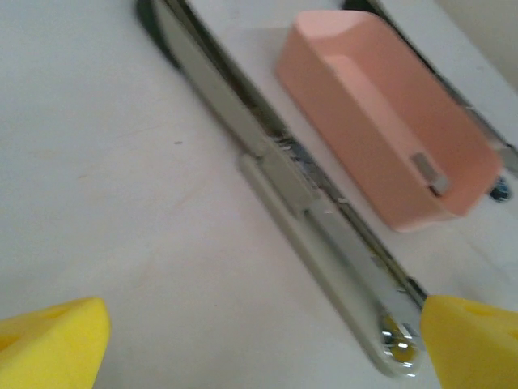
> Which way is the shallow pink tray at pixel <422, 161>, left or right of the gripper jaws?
To center on the shallow pink tray at pixel <422, 161>, the arm must translate right.
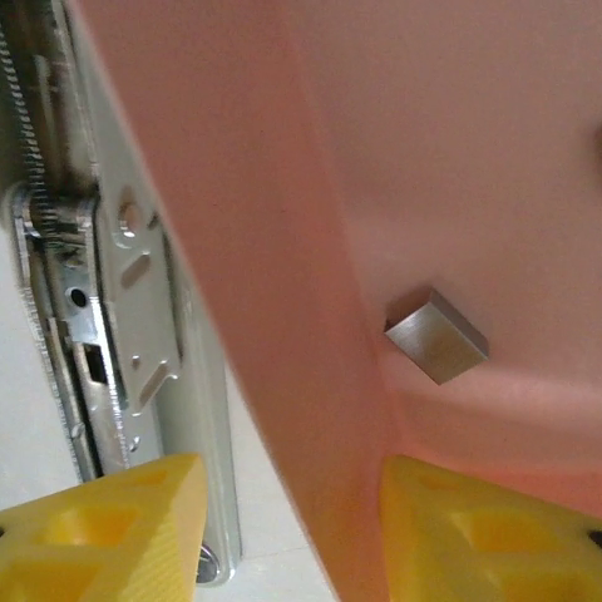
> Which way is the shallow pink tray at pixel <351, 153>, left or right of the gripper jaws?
To center on the shallow pink tray at pixel <351, 153>, the arm must translate right.
